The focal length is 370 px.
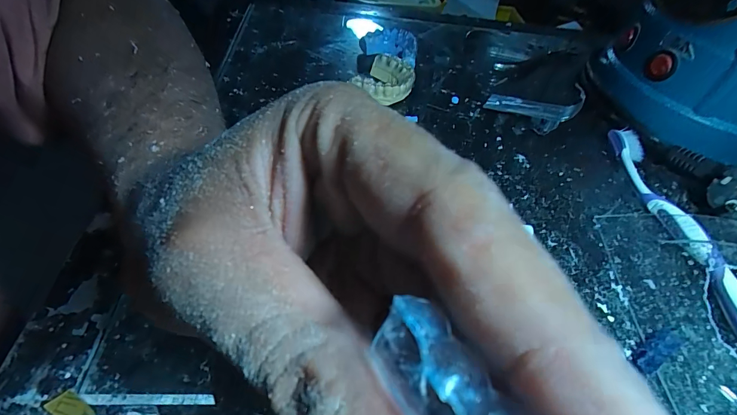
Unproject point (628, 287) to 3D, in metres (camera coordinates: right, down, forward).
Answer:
(0.143, 0.044, 0.206)

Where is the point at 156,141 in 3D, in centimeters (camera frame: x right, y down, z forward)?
(-8.0, -2.5, 14.0)

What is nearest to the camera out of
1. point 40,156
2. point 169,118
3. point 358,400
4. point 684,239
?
point 358,400

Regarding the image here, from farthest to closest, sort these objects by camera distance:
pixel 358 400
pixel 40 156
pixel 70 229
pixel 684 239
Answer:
pixel 70 229
pixel 40 156
pixel 684 239
pixel 358 400

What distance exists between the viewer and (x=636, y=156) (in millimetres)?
277

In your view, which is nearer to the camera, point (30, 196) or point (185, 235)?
point (185, 235)

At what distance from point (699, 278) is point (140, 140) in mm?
281

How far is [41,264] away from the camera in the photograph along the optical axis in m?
0.295

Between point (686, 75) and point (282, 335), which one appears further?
point (686, 75)

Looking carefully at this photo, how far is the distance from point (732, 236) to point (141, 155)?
31.5 cm

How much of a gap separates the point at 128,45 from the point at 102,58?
15 millimetres

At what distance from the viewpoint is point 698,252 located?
0.699 ft

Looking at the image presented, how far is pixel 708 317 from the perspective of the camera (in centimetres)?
19.1

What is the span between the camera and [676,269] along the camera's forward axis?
209 mm

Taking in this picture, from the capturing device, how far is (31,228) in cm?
28.1

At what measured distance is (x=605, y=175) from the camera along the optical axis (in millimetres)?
271

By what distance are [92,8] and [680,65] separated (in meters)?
0.389

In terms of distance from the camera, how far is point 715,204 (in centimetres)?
24.6

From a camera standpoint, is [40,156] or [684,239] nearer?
[684,239]

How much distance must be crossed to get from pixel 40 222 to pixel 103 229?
0.457 ft

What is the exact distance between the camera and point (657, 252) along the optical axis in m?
0.219

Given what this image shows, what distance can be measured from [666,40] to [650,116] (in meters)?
0.056

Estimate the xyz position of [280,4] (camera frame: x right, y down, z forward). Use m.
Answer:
(-0.095, -0.218, 0.397)
